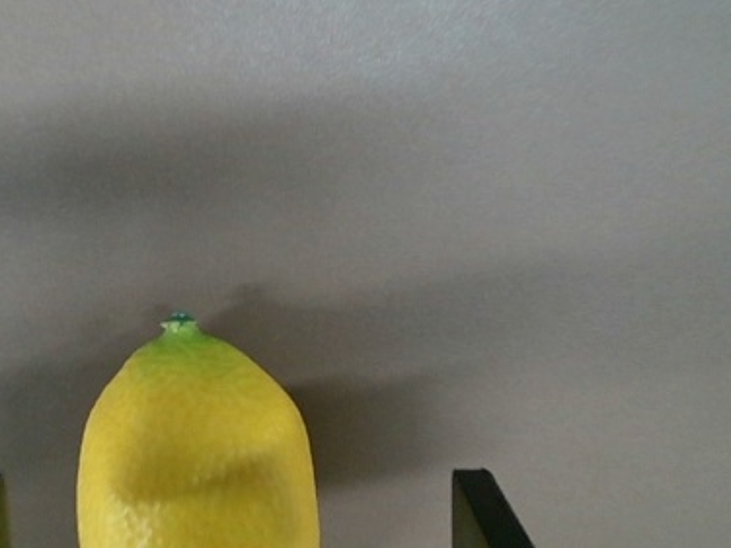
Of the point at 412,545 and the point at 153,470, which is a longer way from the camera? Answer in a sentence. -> Comparing the point at 412,545 with the point at 153,470, the object at greater depth is the point at 412,545.
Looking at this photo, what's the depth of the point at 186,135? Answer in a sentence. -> In this image, the depth of the point at 186,135 is roughly 19.0 cm.
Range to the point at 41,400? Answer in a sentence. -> The distance between the lens and the point at 41,400 is 20.6 cm.
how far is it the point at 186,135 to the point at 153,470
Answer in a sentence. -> The 3D distance between the point at 186,135 and the point at 153,470 comes to 8.3 cm.
